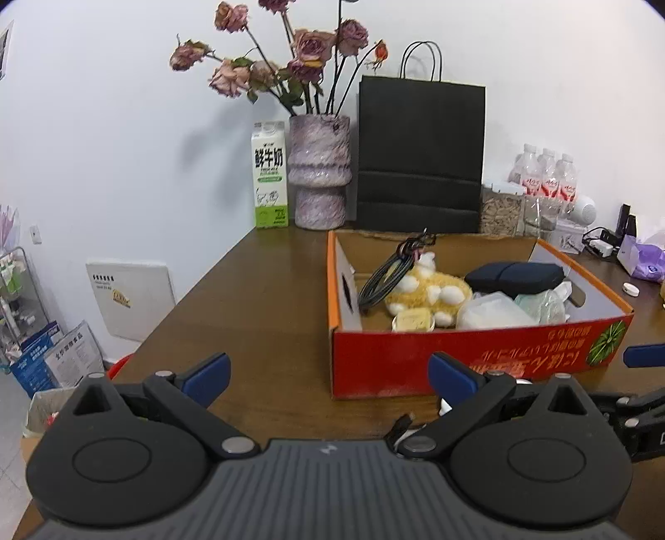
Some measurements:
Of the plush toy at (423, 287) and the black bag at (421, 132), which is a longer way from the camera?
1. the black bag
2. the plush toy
1.
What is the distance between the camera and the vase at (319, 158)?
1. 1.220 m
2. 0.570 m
2.
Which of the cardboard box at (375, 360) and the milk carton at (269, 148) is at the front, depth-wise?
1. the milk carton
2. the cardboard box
2.
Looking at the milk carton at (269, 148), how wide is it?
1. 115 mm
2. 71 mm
2.
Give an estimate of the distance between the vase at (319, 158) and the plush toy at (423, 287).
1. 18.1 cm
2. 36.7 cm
2.
